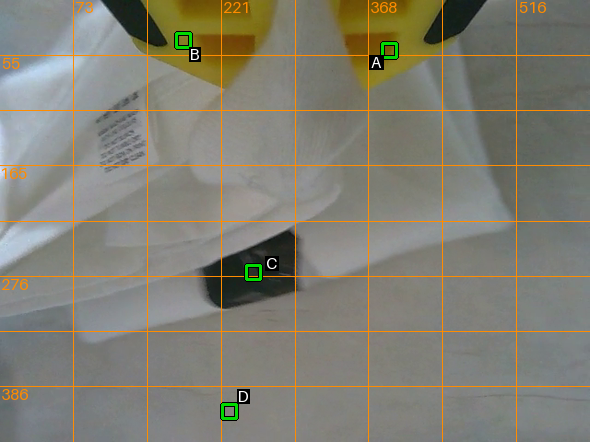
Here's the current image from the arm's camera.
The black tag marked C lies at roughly 161 mm from the camera.
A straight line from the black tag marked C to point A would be 116 mm long.
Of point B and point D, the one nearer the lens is point B.
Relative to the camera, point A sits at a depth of 67 mm.
